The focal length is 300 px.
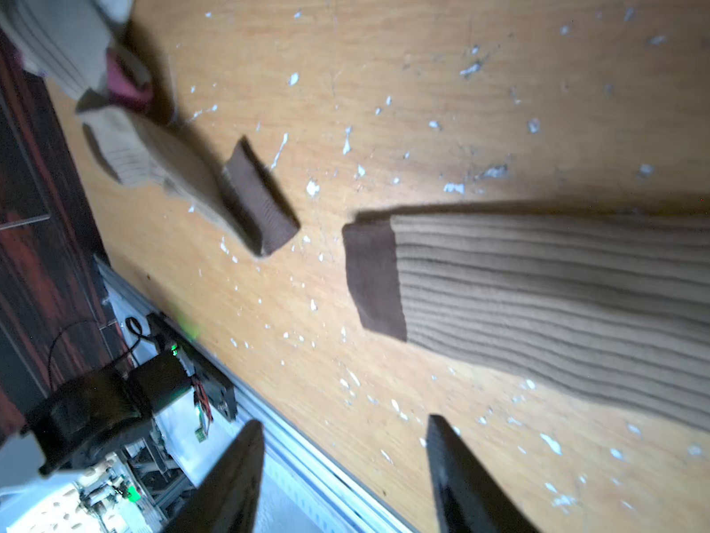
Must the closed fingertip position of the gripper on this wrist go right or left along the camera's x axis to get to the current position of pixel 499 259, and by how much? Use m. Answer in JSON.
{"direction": "right", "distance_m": 0.065}

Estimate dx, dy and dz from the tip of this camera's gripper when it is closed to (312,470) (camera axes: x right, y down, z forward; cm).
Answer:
(-3.7, 13.9, 20.0)

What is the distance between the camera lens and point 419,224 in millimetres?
140

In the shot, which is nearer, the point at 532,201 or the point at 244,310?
the point at 532,201

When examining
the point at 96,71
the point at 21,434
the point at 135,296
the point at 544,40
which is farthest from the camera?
the point at 135,296

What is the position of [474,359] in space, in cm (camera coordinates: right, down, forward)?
(5.8, 4.2, 15.0)

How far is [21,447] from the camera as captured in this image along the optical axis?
26.5 cm

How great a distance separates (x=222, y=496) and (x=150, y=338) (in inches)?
17.37

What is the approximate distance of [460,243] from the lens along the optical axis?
0.438 ft

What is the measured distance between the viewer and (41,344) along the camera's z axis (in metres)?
0.50

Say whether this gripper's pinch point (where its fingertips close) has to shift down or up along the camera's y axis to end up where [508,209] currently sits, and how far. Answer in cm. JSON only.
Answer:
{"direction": "up", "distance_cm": 7.1}

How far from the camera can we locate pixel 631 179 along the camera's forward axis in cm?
9.8

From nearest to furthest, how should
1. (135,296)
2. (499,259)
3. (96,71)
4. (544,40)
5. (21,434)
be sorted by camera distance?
1. (544,40)
2. (499,259)
3. (96,71)
4. (21,434)
5. (135,296)

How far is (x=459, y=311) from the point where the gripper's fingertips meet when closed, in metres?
0.08

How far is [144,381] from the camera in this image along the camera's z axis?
344 millimetres

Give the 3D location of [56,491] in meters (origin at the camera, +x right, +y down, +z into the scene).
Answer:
(-0.303, 0.212, 0.282)

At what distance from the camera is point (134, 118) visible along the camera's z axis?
0.19 m

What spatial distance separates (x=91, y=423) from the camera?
11.45 inches

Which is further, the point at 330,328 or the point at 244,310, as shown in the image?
the point at 244,310

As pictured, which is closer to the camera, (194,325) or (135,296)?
(194,325)

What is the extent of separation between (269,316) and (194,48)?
0.18 m

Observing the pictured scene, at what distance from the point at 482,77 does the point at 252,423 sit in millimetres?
133

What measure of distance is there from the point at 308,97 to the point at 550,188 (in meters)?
0.11

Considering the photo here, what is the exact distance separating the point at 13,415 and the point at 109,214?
1.473 feet

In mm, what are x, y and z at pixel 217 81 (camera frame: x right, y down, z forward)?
(-86, -108, 180)

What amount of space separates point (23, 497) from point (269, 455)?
0.754 ft

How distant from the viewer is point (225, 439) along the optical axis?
1.360ft
